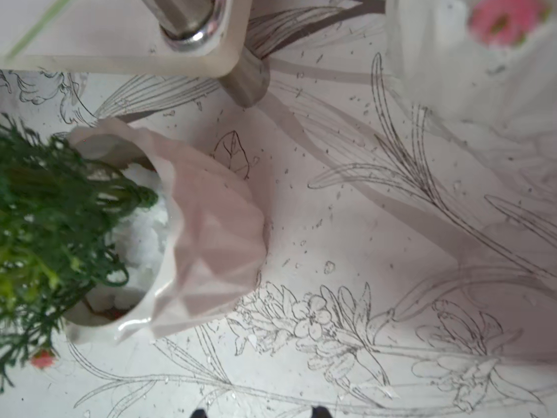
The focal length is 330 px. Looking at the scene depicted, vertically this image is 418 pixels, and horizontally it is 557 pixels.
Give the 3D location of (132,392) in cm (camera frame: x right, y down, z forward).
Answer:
(-9.6, 11.2, 20.5)

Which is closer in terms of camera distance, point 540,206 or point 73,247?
point 73,247

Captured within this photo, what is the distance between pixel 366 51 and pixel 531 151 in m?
0.090

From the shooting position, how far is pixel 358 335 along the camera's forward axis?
0.552ft

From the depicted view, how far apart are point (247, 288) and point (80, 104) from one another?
7.40 inches

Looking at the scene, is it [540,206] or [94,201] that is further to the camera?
[540,206]

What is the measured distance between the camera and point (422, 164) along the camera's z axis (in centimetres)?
17.1

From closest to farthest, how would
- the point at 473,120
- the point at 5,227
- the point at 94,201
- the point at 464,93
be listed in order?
the point at 5,227
the point at 94,201
the point at 464,93
the point at 473,120

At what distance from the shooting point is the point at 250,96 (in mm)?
196

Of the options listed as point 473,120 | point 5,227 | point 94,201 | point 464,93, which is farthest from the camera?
point 473,120

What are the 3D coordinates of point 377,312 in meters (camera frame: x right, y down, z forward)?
(0.048, 0.048, 0.167)

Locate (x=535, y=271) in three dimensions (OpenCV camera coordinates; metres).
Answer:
(0.110, 0.026, 0.151)

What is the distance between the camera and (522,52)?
109 mm

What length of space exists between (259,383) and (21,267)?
0.143m

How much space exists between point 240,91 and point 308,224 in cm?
7.8

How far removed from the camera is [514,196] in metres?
0.157

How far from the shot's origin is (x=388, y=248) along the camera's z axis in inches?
6.69

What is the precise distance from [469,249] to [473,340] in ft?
0.126

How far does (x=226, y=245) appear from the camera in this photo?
144 millimetres

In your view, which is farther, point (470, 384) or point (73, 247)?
point (470, 384)

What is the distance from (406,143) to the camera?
174 mm

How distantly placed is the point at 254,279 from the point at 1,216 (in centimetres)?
12.8

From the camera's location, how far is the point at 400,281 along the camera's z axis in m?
0.166
